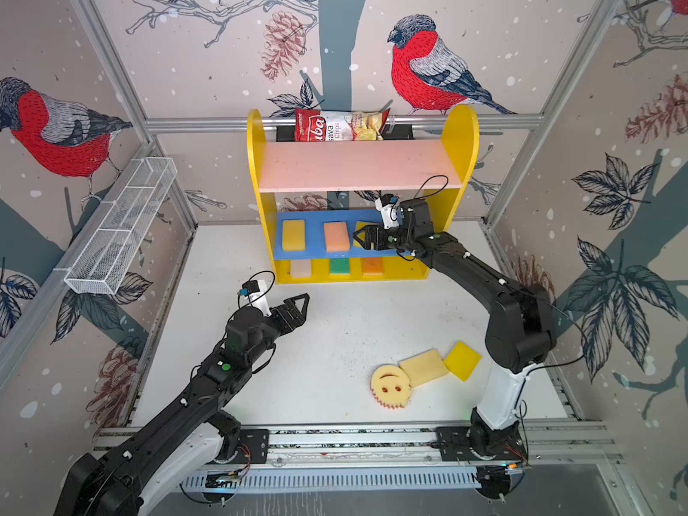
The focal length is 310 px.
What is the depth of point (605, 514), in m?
0.684
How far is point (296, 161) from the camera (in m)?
0.808
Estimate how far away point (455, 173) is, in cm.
78.7
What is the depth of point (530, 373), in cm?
54.4
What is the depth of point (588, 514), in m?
0.679
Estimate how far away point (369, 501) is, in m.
0.684
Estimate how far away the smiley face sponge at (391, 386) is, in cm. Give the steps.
Endpoints: (377, 400), (405, 372)
True size: about 10.2 cm
Size in pixels = sqrt((405 - 377)^2 + (400 - 372)^2) = 40 px
Distance from the camera = focal length * true size / size in pixels = 310 * 10.2 / 40 = 79.0 cm
